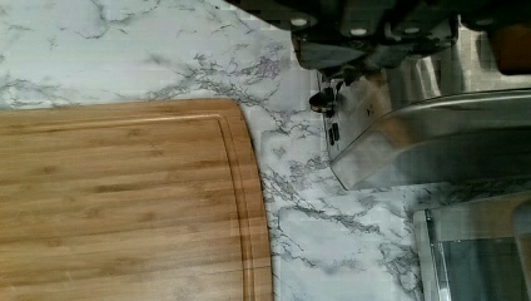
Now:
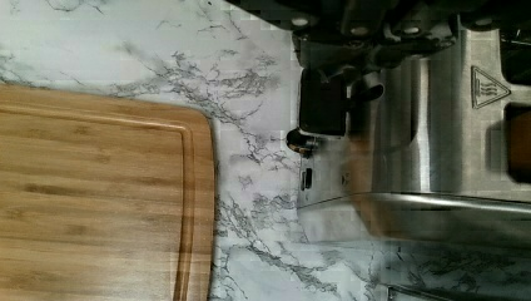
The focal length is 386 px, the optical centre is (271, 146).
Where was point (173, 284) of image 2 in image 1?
[239, 246]
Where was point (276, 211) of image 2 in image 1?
[311, 172]
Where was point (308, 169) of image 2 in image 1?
[334, 124]
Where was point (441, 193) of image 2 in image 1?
[448, 95]
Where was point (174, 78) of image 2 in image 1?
[200, 76]
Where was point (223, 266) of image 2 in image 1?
[276, 227]
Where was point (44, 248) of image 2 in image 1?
[123, 237]
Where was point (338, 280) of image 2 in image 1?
[379, 220]
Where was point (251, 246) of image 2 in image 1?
[296, 206]
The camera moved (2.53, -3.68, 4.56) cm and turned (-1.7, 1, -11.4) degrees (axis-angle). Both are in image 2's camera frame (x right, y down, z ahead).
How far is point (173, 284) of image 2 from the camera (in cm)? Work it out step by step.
In image 1: (239, 246)
Lens distortion: small
With the camera's turn undone = (239, 246) rotated by (1.7, -1, 11.4) degrees = (215, 225)
Shift in y = 225 - 284 = -59 px
Pixels from centre = 225 - 146 = 79 px
Depth = (focal length · move down - pixels from centre · move ahead) / shift = (386 · (-3.68) - 79 · 4.56) / (-59) = (-1420.48 - 360.24) / (-59) = -1780.72 / (-59) = 30.2 cm
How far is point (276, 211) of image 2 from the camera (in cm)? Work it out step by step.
In image 1: (311, 172)
Lens distortion: small
With the camera's turn undone = (311, 172) rotated by (1.7, -1, 11.4) degrees = (299, 167)
Shift in y = 167 - 211 = -44 px
Pixels from centre = 167 - 146 = 21 px
Depth = (focal length · move down - pixels from centre · move ahead) / shift = (386 · (-3.68) - 21 · 4.56) / (-44) = (-1420.48 - 95.76) / (-44) = -1516.24 / (-44) = 34.5 cm
